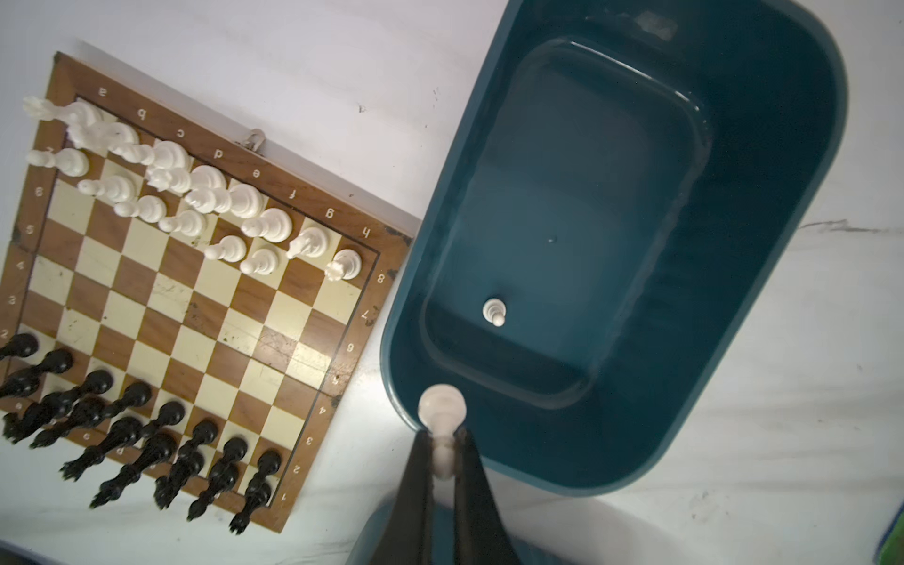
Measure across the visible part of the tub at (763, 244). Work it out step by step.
Physical size: about 16.4 cm
Edge pixels: (447, 158), (763, 284)
Size in pixels = sqrt((763 - 447)^2 + (284 - 158)^2) = 340 px
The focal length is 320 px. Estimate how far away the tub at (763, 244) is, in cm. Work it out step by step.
Distance = focal length * physical size / size in pixels = 320 * 16.4 / 340 = 15.4 cm
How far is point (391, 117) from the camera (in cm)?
20.7
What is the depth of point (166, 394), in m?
0.23
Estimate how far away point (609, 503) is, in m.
0.25
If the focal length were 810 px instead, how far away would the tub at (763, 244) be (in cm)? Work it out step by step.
Distance = focal length * physical size / size in pixels = 810 * 16.4 / 340 = 39.1 cm
